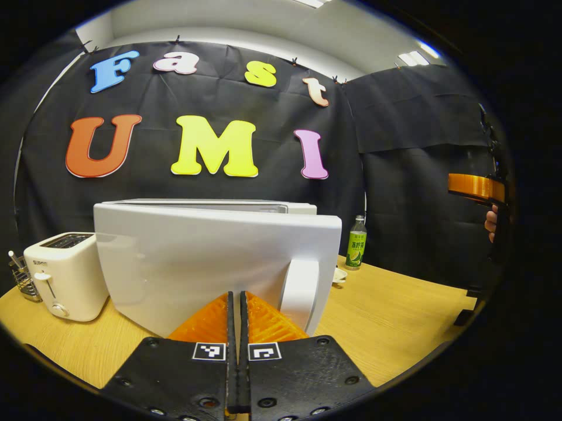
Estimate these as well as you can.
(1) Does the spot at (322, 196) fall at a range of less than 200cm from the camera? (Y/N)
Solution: Y
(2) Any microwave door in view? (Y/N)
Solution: Y
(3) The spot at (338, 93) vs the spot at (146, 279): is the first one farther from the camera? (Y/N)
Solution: Y
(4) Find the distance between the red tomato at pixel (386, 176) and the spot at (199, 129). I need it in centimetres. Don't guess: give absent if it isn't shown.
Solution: absent
